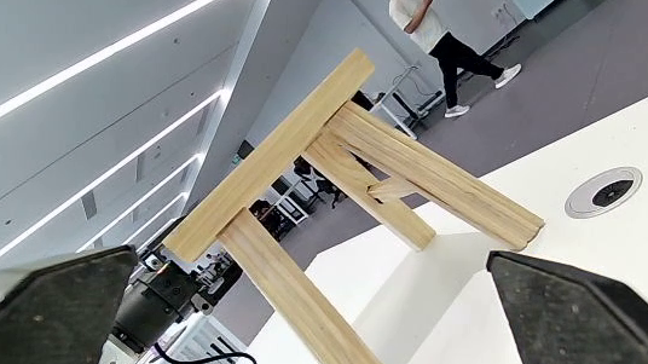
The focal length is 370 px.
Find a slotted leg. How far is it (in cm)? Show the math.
Location: (275, 273)
Edge pixels: (301, 338), (334, 310)
Size in pixels = √((334 - 301)² + (338 - 310)²) = 43 px
Real size ≈ 3.4 cm
Distance from the camera = focal length · real size / size in pixels = 370 · 3.4 / 43 = 29.3 cm
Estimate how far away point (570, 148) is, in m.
0.39
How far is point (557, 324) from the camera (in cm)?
7.0
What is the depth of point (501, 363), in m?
0.25
